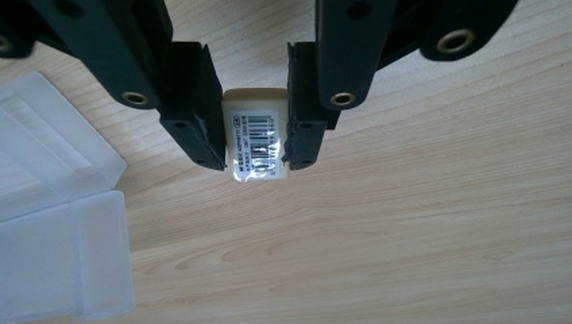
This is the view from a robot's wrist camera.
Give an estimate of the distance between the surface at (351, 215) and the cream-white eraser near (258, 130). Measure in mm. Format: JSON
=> {"answer_mm": 134}
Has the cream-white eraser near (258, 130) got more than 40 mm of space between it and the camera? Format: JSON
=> {"answer": true}
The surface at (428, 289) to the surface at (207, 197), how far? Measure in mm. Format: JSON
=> {"answer_mm": 218}
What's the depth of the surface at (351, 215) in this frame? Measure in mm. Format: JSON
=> {"answer_mm": 209}
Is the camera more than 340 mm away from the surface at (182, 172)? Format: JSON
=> {"answer": false}
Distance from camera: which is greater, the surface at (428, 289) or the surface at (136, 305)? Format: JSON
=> {"answer": "surface at (136, 305)"}
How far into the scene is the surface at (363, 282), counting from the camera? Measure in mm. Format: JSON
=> {"answer_mm": 267}
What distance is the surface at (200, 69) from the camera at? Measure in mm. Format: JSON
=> {"answer_mm": 78}
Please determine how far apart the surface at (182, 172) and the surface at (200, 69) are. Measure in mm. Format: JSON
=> {"answer_mm": 126}
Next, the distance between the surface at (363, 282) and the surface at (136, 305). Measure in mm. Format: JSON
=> {"answer_mm": 253}
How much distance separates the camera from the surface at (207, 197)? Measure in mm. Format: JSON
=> {"answer_mm": 206}
